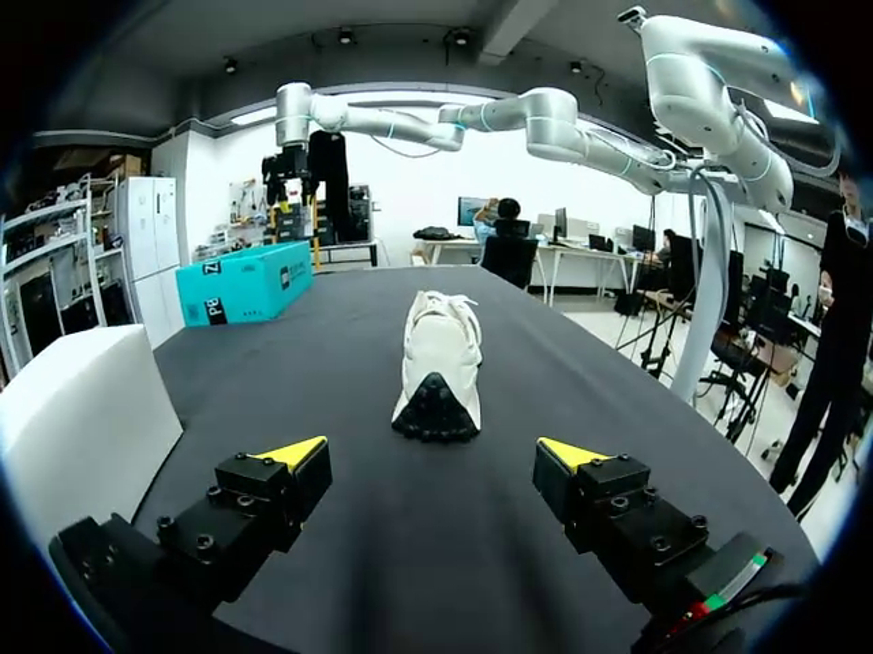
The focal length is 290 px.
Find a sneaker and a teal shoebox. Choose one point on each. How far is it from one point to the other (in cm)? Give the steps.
Sneaker: pixel (438, 405), depth ≈ 25.2 cm
Teal shoebox: pixel (247, 285), depth ≈ 54.9 cm
Difference in the image plane ≈ 46.1 cm
Depth difference = 54.9 - 25.2 = 29.7 cm
Total distance = sqrt(difference in the image plane^2 + depth difference^2) = sqrt(46.1^2 + 29.7^2) = 54.8 cm
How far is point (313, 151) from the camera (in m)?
1.86
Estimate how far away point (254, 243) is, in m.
2.80
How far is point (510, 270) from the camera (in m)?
2.44
